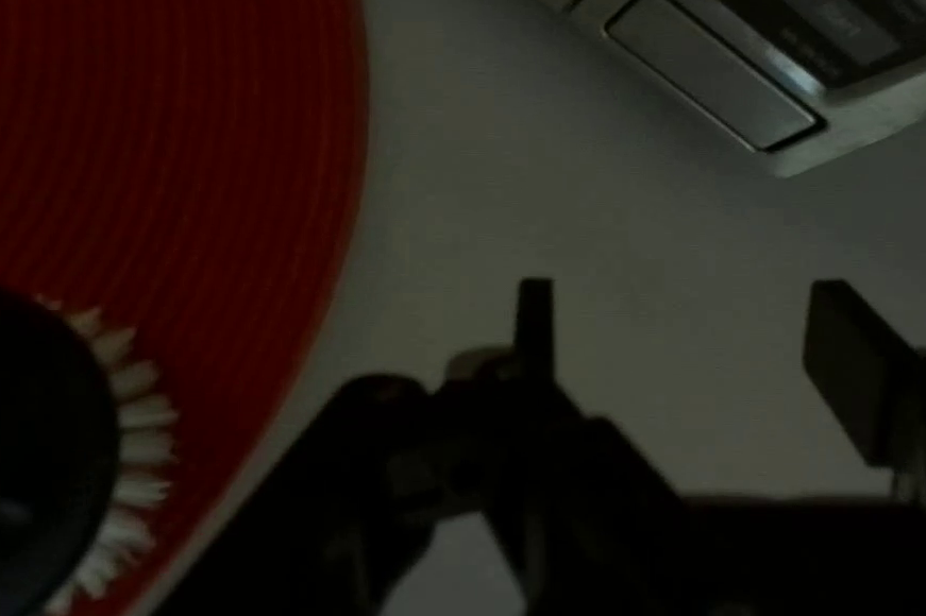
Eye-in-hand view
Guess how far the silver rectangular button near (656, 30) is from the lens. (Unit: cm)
around 21.8 centimetres
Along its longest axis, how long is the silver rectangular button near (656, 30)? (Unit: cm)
around 6.1 centimetres
